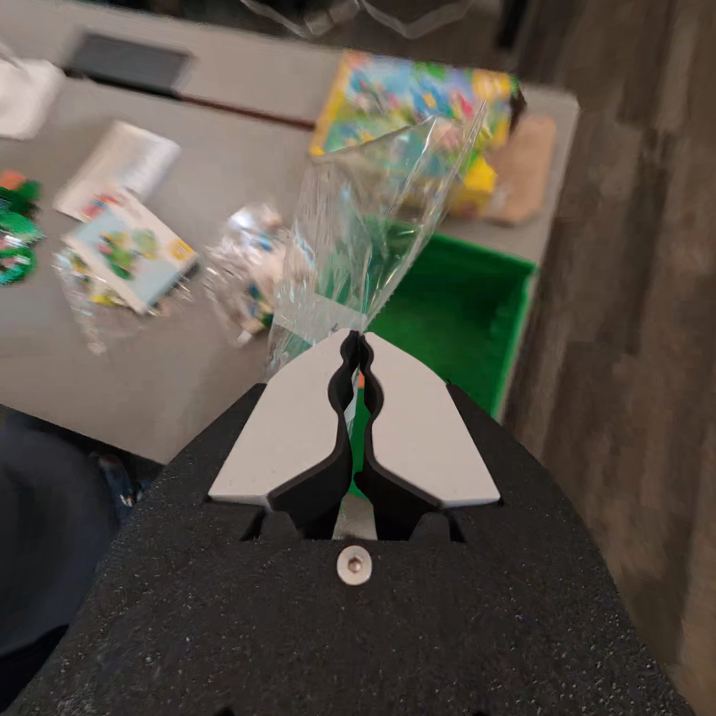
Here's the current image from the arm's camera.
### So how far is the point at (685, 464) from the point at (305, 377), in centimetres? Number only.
149.4

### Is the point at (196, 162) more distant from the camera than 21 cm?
yes

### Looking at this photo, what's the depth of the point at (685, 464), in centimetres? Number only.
101.5

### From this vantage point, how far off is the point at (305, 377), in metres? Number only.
0.097

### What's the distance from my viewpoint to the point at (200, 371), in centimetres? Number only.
44.3

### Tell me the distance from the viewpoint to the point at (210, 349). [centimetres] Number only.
44.9

